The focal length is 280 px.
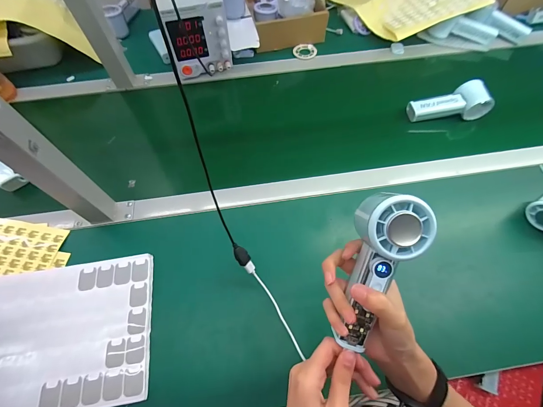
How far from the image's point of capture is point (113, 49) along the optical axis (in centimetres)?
56.7

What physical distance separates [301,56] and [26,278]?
0.723 meters

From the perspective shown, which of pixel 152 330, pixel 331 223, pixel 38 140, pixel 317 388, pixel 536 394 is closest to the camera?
pixel 317 388

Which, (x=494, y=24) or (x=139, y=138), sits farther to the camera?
(x=139, y=138)

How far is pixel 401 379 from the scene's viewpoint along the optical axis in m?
0.286

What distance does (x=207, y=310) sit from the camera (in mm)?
414

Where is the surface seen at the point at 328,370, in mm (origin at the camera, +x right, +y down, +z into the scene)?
(54, 159, 263)

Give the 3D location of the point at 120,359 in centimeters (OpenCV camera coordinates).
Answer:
(-20.5, 21.1, 37.3)

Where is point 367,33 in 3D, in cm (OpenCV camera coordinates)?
(25.4, -44.9, 72.9)

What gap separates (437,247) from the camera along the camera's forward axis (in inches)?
17.45

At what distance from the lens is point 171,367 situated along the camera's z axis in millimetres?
375

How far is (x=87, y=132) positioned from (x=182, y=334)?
0.852 meters

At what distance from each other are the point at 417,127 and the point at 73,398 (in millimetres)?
846

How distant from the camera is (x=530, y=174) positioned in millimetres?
515

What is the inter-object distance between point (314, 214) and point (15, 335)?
1.603ft

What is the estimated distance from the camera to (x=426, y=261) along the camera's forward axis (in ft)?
1.431

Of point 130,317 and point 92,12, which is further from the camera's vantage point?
point 92,12

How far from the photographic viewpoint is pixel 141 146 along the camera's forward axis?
114.3 centimetres

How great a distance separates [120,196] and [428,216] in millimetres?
1223

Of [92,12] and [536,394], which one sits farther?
[536,394]

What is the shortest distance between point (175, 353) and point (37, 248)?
0.970 feet

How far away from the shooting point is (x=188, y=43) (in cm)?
58.0

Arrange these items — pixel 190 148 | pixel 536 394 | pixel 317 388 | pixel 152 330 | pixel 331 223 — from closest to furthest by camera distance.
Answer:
pixel 317 388 < pixel 152 330 < pixel 331 223 < pixel 536 394 < pixel 190 148
